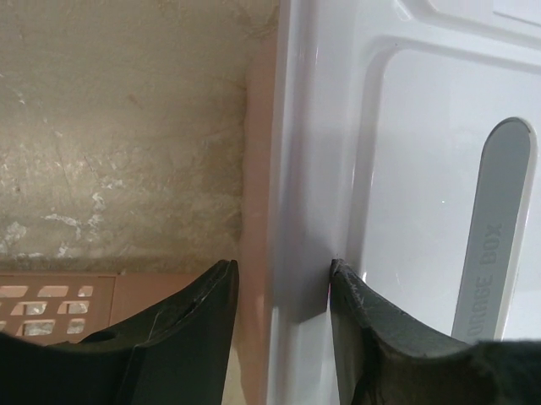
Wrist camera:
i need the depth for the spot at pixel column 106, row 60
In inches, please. approx. 9.1 inches
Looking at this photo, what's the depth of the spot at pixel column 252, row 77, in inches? approx. 10.1 inches
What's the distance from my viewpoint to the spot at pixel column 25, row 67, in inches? approx. 8.7 inches
